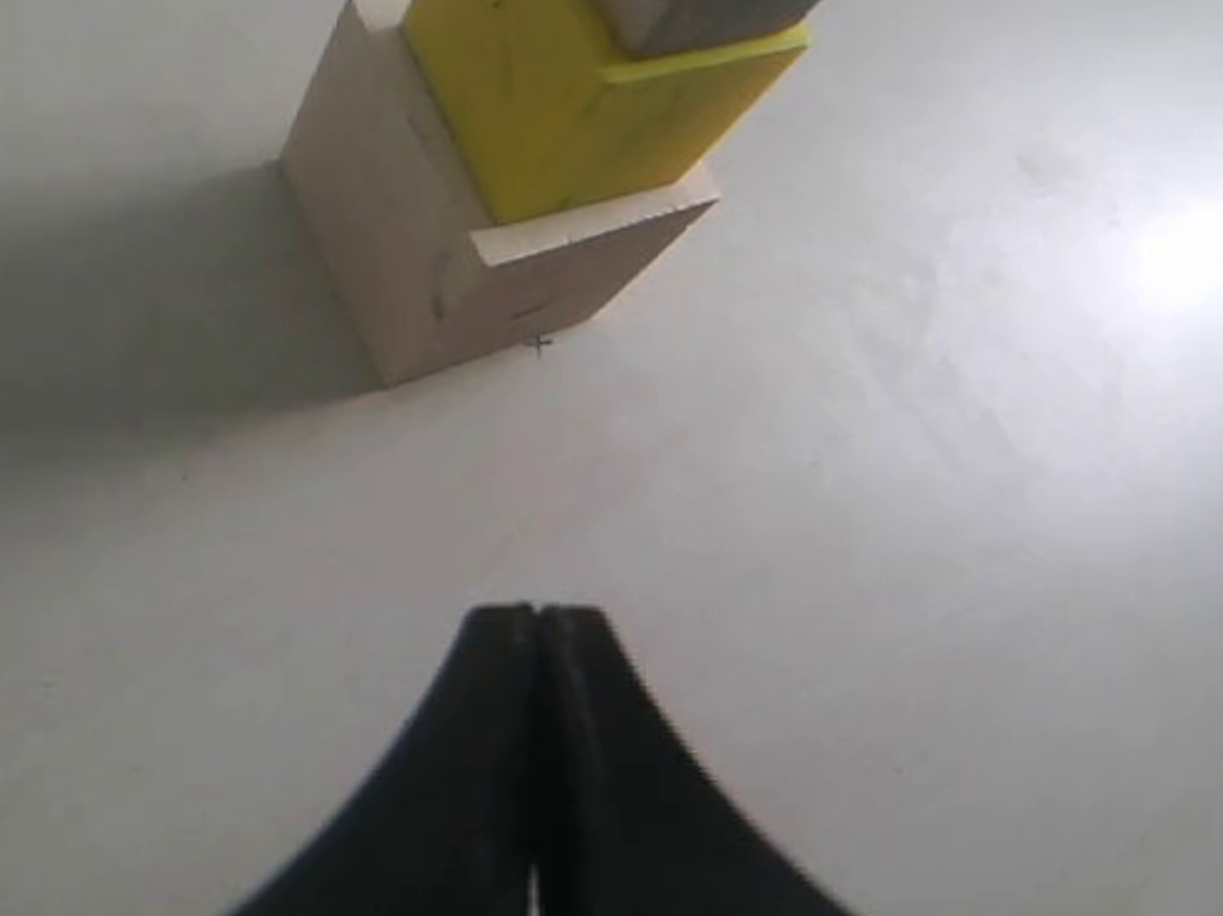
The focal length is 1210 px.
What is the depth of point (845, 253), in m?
0.456
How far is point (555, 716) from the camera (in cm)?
9.5
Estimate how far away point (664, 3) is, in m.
0.239
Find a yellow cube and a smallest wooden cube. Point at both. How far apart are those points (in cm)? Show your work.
Yellow cube: at (565, 120), depth ≈ 26.4 cm
Smallest wooden cube: at (444, 285), depth ≈ 30.9 cm
Offset in the image plane ≈ 4.4 cm
Depth offset = 30.9 - 26.4 = 4.5 cm
Total distance = sqrt(offset in the image plane^2 + depth offset^2) = sqrt(4.4^2 + 4.5^2) = 6.3 cm
